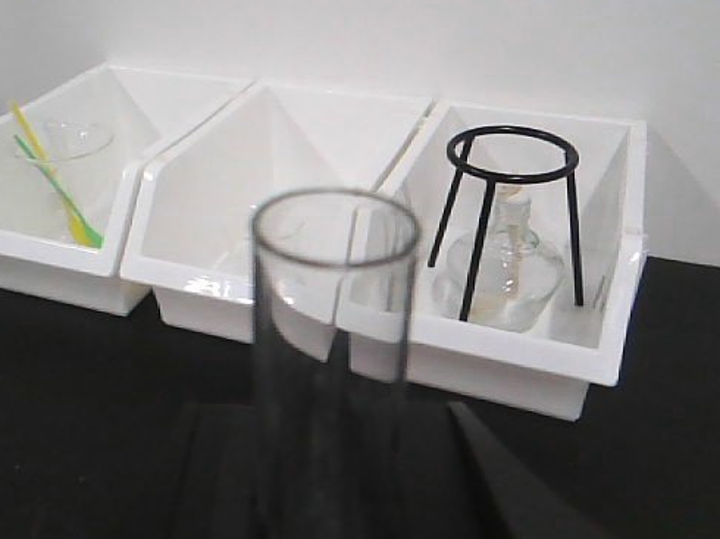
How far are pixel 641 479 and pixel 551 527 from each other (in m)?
0.372

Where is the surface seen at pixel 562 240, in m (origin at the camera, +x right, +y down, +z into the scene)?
(0.143, -0.021, 0.528)

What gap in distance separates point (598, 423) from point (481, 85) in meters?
0.273

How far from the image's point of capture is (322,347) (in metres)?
0.090

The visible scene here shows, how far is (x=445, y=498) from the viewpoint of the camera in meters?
0.094

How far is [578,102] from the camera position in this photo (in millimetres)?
564

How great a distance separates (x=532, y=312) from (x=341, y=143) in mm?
224

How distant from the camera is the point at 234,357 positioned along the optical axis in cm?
49.4

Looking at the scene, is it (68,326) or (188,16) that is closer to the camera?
(68,326)

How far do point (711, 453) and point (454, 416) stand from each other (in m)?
0.384

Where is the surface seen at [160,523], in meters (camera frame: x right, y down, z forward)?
(-0.022, 0.029, 0.082)

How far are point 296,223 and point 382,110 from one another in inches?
20.19

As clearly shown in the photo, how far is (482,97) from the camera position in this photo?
58.3 cm

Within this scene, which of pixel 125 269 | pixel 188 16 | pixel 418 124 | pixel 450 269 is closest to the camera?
pixel 125 269

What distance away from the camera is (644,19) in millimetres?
520

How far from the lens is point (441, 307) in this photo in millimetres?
531

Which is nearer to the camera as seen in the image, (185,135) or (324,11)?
(185,135)

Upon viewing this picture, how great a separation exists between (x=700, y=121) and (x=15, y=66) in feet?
2.012

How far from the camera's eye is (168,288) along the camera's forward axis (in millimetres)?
470

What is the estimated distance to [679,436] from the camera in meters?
0.443

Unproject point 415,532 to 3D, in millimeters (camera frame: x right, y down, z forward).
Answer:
(6, 31, 87)

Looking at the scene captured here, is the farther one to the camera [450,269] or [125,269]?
[450,269]

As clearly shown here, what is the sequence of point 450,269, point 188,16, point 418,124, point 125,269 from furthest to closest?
point 188,16 > point 418,124 > point 450,269 > point 125,269
